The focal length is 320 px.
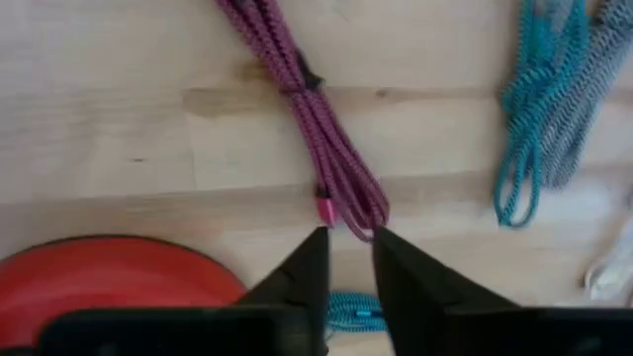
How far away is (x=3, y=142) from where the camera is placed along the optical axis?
0.124 meters

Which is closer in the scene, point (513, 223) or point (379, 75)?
point (379, 75)

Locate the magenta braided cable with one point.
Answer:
(316, 138)

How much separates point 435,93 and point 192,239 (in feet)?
0.474

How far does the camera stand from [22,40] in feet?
0.362

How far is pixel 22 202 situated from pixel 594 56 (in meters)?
0.273

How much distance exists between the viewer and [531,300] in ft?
0.908

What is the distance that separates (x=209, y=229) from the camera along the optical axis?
16.6 centimetres

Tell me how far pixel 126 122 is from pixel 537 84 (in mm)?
189

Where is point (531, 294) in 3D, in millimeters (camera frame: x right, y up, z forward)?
(183, -97, 272)

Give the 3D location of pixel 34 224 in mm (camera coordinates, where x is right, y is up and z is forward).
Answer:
(-129, -20, 143)

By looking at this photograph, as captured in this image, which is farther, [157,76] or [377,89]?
[377,89]

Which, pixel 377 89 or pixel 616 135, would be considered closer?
pixel 377 89

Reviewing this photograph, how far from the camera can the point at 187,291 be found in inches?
5.96

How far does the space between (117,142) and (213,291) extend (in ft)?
0.271

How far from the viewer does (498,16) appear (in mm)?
145

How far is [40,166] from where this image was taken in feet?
0.432

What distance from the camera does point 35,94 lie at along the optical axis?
0.390 feet
